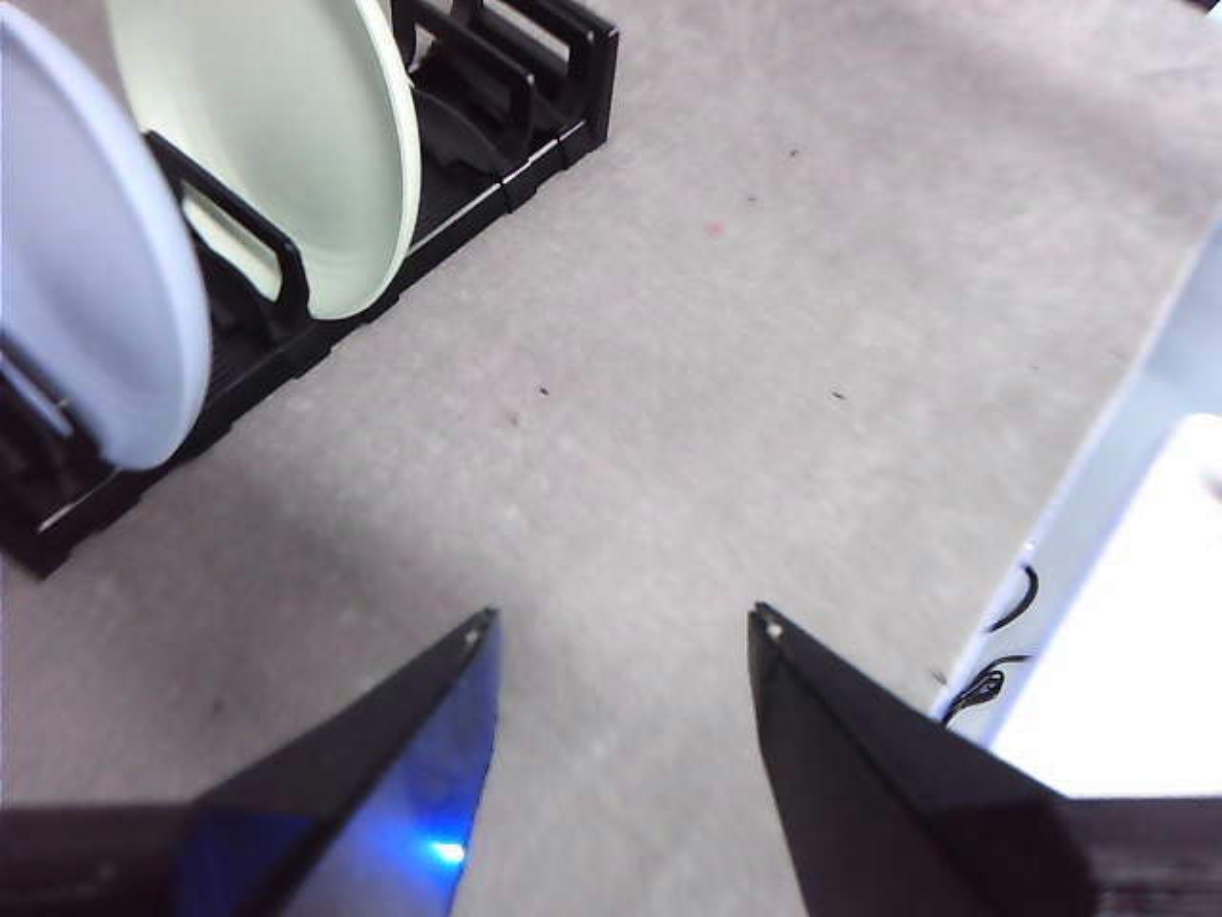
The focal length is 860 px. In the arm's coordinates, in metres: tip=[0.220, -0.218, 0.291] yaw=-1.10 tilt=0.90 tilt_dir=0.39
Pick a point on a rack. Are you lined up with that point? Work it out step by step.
Rack: at (514, 132)
Spot straight below the gripper: (570, 871)
Error right in the picture ≈ -0.042 m
Error up in the picture ≈ 0.377 m
Picture right, in the arm's axes = (cos(yaw), sin(yaw)) = (cos(-1.10), sin(-1.10)) = (0.454, -0.891)
Picture up, in the arm's axes = (-sin(yaw), cos(yaw)) = (0.891, 0.454)
Move = error right × picture right + error up × picture up = -0.042 × (0.454, -0.891) + 0.377 × (0.891, 0.454) = (0.317, 0.209) m
New position = tip + move = (0.220, -0.218) + (0.317, 0.209) = (0.537, -0.009) m
Length of the move = √(0.317² + 0.209²) = 0.380 m
Lined up (within 0.02 m)? 0.380 ≥ 0.02, so no
